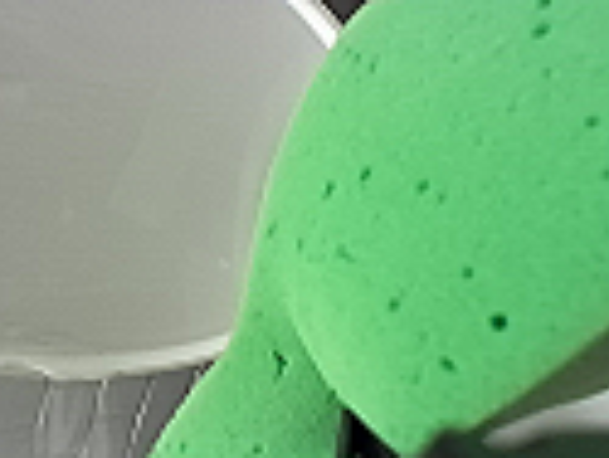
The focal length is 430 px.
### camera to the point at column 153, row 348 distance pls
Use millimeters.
378 millimeters

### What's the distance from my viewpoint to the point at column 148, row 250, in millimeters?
373 millimeters

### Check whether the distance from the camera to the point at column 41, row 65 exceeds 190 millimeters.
yes

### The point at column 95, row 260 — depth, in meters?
0.36 meters

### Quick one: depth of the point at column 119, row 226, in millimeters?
361 millimeters

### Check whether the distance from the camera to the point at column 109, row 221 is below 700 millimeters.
yes

